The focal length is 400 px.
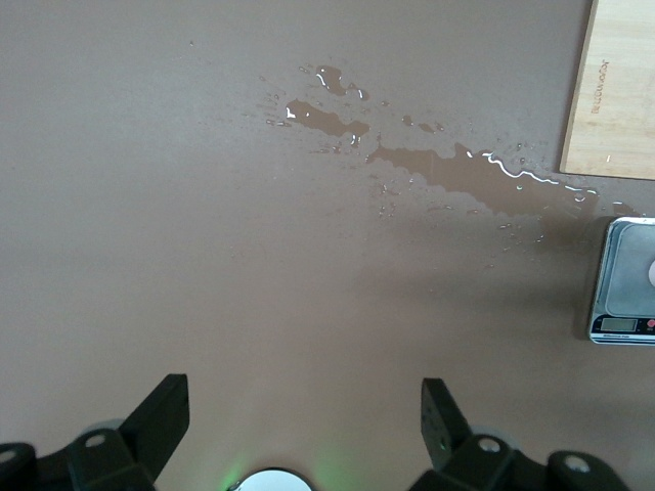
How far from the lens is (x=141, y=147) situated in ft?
1.897

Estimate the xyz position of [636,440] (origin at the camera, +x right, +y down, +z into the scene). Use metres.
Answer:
(0.533, 0.333, 0.689)

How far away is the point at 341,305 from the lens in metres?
0.633

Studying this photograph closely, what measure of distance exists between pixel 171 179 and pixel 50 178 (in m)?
0.181

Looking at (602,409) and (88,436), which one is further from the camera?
(602,409)

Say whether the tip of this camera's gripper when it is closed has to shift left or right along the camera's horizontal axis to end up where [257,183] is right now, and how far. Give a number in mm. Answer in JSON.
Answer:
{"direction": "left", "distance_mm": 99}

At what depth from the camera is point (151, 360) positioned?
65.3cm

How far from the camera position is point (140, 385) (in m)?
0.663

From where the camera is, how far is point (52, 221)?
23.67 inches

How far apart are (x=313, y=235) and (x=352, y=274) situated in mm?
86

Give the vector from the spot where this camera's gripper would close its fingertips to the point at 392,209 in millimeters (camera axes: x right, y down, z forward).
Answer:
(103, -124, 435)

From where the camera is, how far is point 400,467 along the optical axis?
699mm

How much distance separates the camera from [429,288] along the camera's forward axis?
24.68 inches

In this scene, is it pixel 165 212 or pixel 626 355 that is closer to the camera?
pixel 165 212

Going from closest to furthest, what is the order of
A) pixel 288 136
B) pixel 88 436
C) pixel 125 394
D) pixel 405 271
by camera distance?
pixel 88 436 → pixel 288 136 → pixel 405 271 → pixel 125 394

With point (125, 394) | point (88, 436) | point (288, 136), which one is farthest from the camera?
point (125, 394)

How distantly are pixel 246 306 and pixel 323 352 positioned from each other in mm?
147

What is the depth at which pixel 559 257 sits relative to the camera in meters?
0.616

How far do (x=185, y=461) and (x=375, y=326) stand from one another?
1.366 feet

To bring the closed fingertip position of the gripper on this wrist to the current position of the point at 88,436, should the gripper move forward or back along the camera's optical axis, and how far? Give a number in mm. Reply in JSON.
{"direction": "back", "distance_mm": 58}

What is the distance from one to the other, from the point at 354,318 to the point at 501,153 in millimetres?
335

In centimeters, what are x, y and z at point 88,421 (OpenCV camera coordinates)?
(-41.8, 29.7, 67.8)

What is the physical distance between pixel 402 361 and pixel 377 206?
261 mm

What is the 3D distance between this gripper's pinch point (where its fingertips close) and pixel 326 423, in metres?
0.567

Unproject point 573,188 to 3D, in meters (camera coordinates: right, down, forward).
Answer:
(0.366, -0.092, 0.592)

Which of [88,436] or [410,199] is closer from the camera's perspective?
[88,436]

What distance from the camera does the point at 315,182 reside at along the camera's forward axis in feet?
1.936
